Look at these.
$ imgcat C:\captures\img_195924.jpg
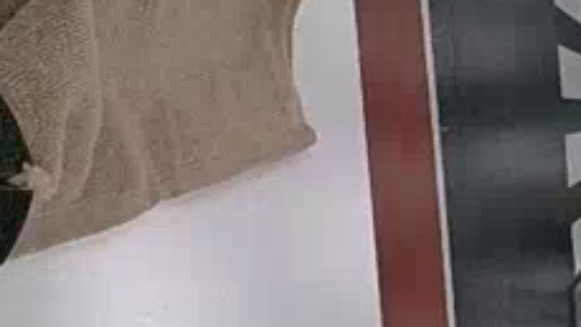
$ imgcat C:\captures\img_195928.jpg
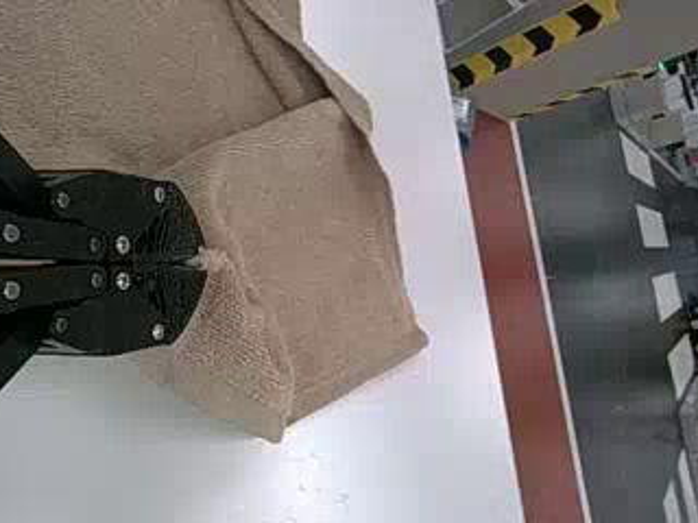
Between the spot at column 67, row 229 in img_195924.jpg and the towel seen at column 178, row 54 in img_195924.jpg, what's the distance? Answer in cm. The straight-line distance between the spot at column 67, row 229 in img_195924.jpg and the towel seen at column 178, row 54 in img_195924.jpg is 12.3cm.
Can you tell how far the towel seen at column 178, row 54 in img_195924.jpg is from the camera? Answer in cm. The estimated depth of the towel seen at column 178, row 54 in img_195924.jpg from the camera is 32.1cm.
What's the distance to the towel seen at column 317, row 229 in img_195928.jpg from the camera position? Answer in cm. The towel seen at column 317, row 229 in img_195928.jpg has a depth from the camera of 33.6cm.
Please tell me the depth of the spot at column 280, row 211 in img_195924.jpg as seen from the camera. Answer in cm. The range from the camera to the spot at column 280, row 211 in img_195924.jpg is 41.8cm.
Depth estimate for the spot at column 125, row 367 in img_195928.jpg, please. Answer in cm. Relative to the camera, the spot at column 125, row 367 in img_195928.jpg sits at a depth of 23.4cm.
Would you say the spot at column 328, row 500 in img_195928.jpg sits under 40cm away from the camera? yes
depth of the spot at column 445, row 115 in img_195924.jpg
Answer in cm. Measured from the camera, the spot at column 445, row 115 in img_195924.jpg is 319.9cm away.
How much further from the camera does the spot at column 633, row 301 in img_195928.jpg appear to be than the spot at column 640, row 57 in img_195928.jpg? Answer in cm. The camera's distance to the spot at column 633, row 301 in img_195928.jpg is greater than its distance to the spot at column 640, row 57 in img_195928.jpg by 253.0cm.
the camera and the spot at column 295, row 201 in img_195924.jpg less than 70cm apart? yes
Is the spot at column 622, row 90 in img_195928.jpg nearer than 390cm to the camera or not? no
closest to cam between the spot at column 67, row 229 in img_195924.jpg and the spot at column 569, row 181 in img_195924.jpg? Between the spot at column 569, row 181 in img_195924.jpg and the spot at column 67, row 229 in img_195924.jpg, the nearer to the camera turns out to be the spot at column 67, row 229 in img_195924.jpg.
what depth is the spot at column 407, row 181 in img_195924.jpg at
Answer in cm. The range from the camera to the spot at column 407, row 181 in img_195924.jpg is 269.2cm.
